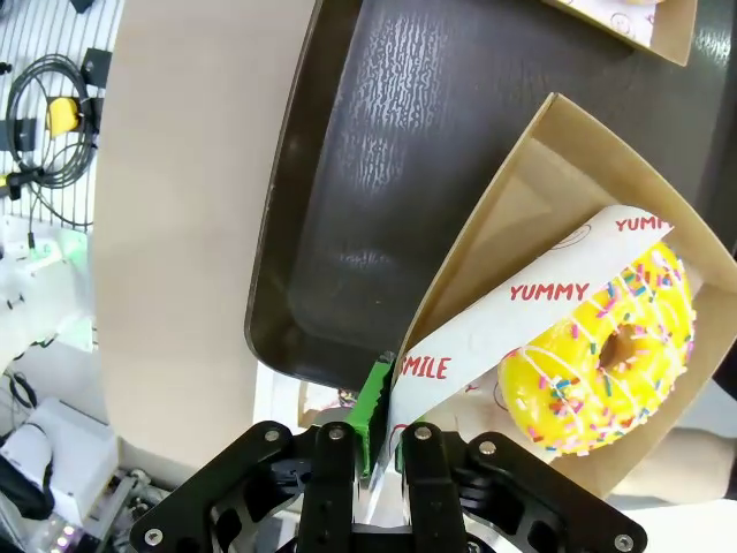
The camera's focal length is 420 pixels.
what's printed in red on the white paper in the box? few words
Words like YUMMY and SMILE

Does the spot at pixel (68,530) fall at a range of less than 120 in from the camera? Return a boolean.
true

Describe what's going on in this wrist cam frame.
A black gripper with green on its fingertips is at the bottom of the view, by the edge of a brown cardboard box holding a sprinkled yellow donut and printed white paper. A dark tray lies beside the box on a beige surface, with part of another box at the top. Cables and other equipment are visible off to the left.

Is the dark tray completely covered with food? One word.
No

